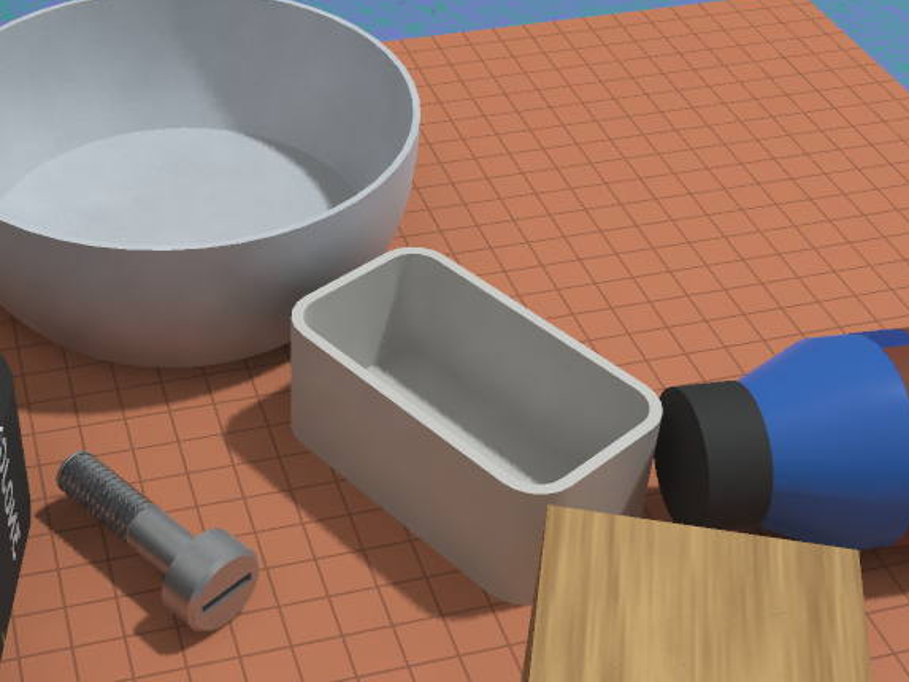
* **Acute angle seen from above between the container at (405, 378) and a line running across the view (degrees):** 45
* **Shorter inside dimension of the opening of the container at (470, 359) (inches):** 1.5
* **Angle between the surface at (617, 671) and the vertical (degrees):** 90
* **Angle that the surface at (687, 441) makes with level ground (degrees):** 90
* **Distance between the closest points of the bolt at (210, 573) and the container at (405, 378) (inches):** 1.4
